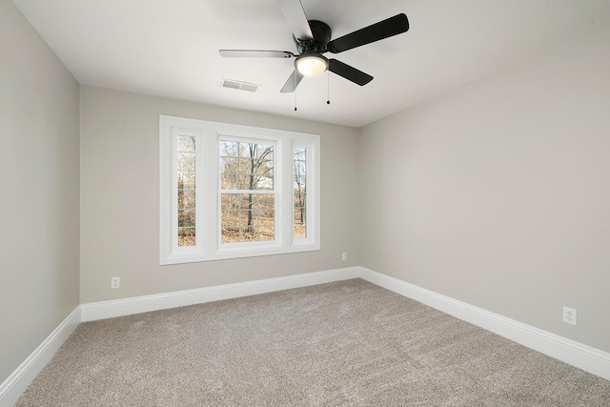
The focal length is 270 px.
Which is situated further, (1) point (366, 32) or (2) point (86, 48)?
(2) point (86, 48)

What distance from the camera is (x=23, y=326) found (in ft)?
5.95

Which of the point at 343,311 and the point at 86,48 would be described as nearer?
the point at 86,48

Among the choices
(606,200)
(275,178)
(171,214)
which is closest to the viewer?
(606,200)

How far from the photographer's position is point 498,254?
101 inches

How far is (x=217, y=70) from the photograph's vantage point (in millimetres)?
2549

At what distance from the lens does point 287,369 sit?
200cm

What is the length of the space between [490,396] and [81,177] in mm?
3951

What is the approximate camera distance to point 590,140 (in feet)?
6.52

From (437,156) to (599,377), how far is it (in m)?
2.22

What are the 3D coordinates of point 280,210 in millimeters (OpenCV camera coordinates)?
(-350, 96, 3916)

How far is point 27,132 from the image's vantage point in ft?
6.13

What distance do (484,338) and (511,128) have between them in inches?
75.2

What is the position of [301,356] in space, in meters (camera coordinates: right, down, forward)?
(-0.03, 1.22, 2.18)

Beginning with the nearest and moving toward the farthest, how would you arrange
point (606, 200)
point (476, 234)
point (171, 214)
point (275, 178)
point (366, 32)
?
point (366, 32) → point (606, 200) → point (476, 234) → point (171, 214) → point (275, 178)

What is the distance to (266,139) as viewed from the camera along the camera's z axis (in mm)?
3854

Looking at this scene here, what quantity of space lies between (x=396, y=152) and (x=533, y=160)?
161 centimetres

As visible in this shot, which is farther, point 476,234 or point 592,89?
point 476,234

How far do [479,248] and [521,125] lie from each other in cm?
119

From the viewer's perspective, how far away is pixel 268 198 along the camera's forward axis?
392cm

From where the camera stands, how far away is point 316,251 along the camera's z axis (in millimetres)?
4102

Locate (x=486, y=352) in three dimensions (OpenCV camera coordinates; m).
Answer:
(1.48, 1.21, 2.22)

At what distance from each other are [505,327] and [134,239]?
3849mm
